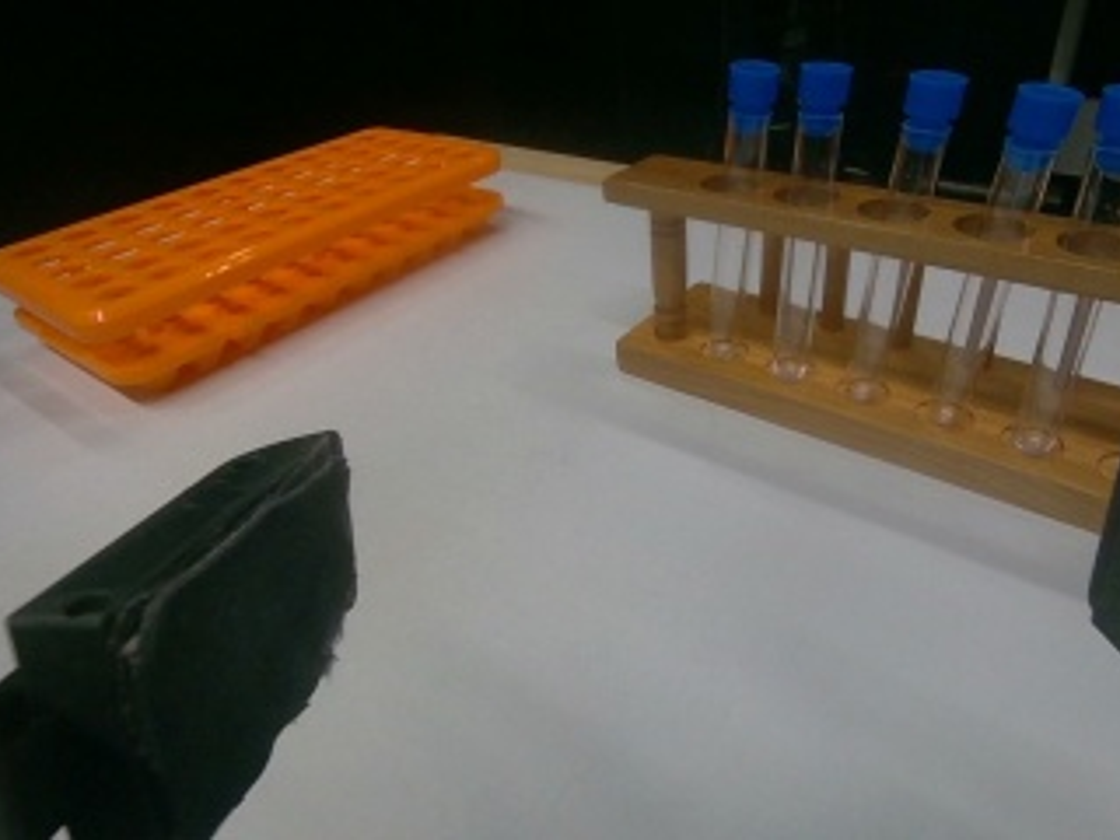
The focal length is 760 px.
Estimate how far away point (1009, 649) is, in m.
0.21
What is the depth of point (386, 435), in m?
0.31
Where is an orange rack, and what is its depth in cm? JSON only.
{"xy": [166, 285], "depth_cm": 32.4}
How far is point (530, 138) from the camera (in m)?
1.66
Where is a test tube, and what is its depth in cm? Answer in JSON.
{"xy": [1048, 103], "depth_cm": 19.6}
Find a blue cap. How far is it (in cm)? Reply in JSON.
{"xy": [936, 85], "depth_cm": 21.6}
